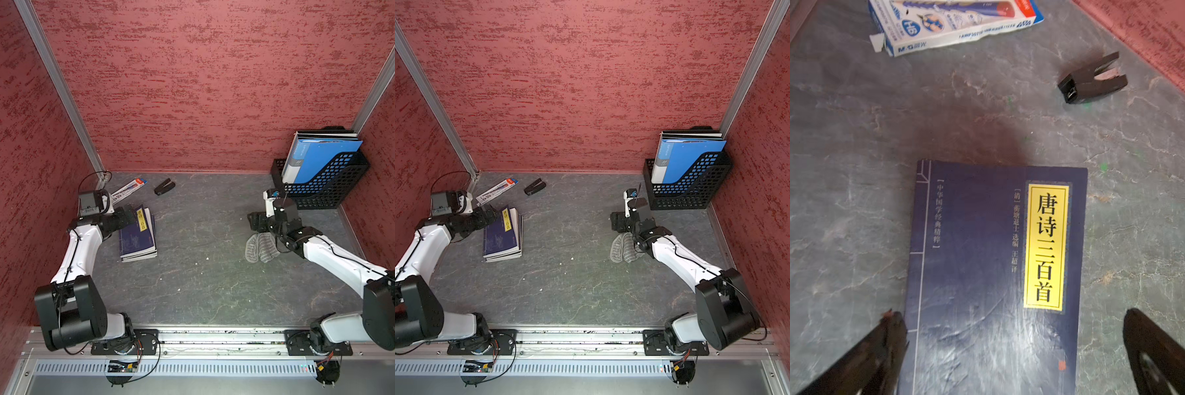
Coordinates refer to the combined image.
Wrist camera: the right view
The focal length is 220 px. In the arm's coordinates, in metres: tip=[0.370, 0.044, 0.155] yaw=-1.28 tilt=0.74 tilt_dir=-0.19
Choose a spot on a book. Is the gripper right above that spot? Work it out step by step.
Book: at (992, 256)
Spot straight below the gripper: (973, 283)
Error right in the image ≈ 0.014 m
Error up in the image ≈ 0.020 m
Image right, in the arm's axes = (cos(yaw), sin(yaw)) = (cos(-1.28), sin(-1.28)) = (0.287, -0.958)
Image up, in the arm's axes = (-sin(yaw), cos(yaw)) = (0.958, 0.287)
Move = error right × image right + error up × image up = 0.014 × (0.287, -0.958) + 0.020 × (0.958, 0.287) = (0.023, -0.008) m
Goal = tip + move = (0.370, 0.044) + (0.023, -0.008) = (0.393, 0.036) m
Distance to move = √(0.023² + (-0.008)²) = 0.024 m
Lined up (within 0.02 m)? 0.024 ≥ 0.02, so no
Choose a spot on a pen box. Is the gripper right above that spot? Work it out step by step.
Pen box: at (954, 24)
Spot straight below the gripper: (973, 283)
Error right in the image ≈ -0.018 m
Error up in the image ≈ 0.247 m
Image right, in the arm's axes = (cos(yaw), sin(yaw)) = (cos(-1.28), sin(-1.28)) = (0.287, -0.958)
Image up, in the arm's axes = (-sin(yaw), cos(yaw)) = (0.958, 0.287)
Move = error right × image right + error up × image up = -0.018 × (0.287, -0.958) + 0.247 × (0.958, 0.287) = (0.231, 0.088) m
Goal = tip + move = (0.370, 0.044) + (0.231, 0.088) = (0.601, 0.132) m
Distance to move = √(0.231² + 0.088²) = 0.247 m
Lined up (within 0.02 m)? 0.247 ≥ 0.02, so no
